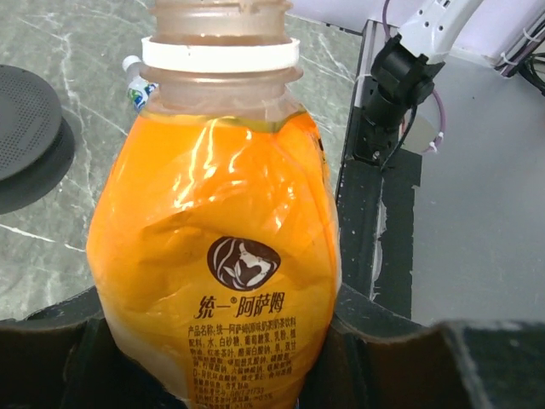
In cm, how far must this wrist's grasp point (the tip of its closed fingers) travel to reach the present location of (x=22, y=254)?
39.4

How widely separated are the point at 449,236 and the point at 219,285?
55.4 cm

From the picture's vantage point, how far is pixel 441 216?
1.847 ft

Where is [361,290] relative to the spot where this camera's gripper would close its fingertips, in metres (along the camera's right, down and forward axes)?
(0.129, 0.092, 0.329)

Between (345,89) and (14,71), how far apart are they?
1.712 ft

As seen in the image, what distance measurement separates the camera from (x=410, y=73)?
51.0 centimetres

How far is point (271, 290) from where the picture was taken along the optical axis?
0.212ft

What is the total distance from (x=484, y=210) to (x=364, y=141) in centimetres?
21.2

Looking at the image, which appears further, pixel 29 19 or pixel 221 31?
pixel 29 19

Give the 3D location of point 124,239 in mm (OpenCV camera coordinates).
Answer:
(-25, 6, 60)

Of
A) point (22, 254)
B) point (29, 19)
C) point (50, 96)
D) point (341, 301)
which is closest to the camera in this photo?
point (341, 301)

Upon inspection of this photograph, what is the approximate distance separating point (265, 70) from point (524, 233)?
0.646 metres

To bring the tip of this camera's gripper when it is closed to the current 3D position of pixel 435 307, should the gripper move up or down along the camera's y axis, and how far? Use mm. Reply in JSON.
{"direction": "down", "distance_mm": 114}

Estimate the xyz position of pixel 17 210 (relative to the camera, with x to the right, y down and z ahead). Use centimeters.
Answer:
(-32.4, 0.7, 44.4)

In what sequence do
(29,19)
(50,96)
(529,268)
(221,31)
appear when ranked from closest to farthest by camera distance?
(221,31) → (50,96) → (529,268) → (29,19)

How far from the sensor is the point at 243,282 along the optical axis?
0.063 metres

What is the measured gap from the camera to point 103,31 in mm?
639

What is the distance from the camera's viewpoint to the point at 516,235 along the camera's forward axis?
57.4 cm

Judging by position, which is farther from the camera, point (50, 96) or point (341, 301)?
point (50, 96)

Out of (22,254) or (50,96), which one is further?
(50,96)

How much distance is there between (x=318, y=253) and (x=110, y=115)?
56.4 cm

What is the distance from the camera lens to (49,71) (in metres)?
0.569

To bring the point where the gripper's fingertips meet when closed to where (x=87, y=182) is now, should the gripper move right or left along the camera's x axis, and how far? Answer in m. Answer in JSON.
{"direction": "left", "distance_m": 0.236}

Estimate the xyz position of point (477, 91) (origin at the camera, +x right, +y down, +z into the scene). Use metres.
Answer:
(0.400, -0.221, 0.741)

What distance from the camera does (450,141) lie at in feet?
2.138

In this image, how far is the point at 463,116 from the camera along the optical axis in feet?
2.271
